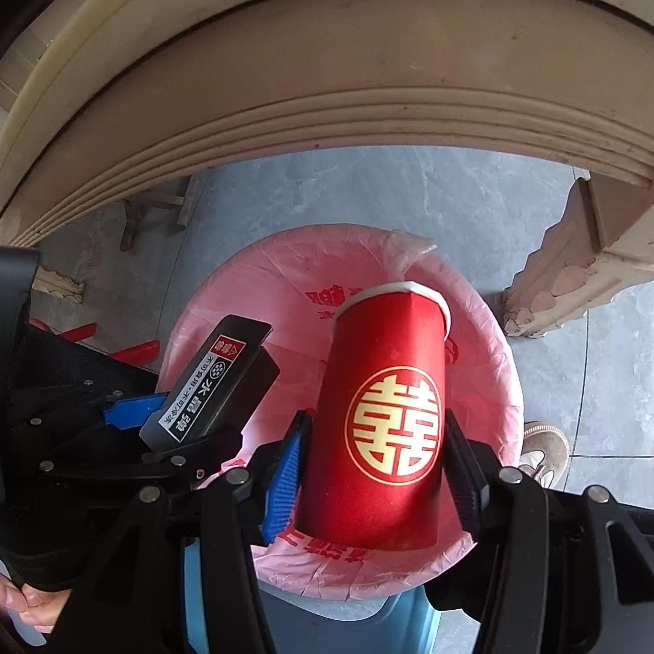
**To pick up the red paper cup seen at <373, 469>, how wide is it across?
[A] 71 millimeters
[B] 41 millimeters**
B

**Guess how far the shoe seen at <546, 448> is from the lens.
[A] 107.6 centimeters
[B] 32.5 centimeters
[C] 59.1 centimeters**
B

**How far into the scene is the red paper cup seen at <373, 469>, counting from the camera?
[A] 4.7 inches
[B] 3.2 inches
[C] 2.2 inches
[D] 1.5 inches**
B

